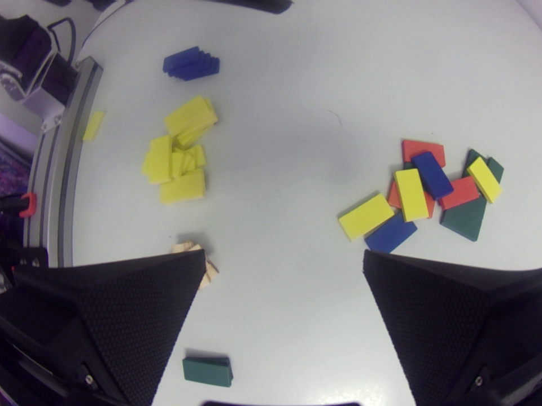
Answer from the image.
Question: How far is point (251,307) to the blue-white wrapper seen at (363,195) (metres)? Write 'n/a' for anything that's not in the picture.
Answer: n/a

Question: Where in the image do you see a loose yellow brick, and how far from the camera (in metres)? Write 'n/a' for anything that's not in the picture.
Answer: (365,216), 0.193 meters

